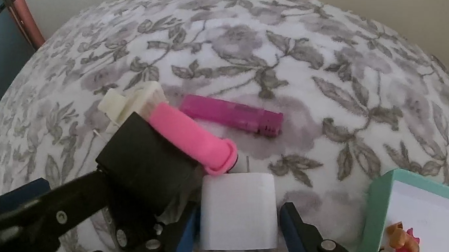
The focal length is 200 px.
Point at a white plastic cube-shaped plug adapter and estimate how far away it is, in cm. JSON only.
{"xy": [239, 211], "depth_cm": 10.2}
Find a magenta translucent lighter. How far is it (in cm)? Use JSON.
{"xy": [233, 115], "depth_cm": 15.0}
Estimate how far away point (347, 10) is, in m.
0.248
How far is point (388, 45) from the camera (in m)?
0.204
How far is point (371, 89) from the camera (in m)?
0.164
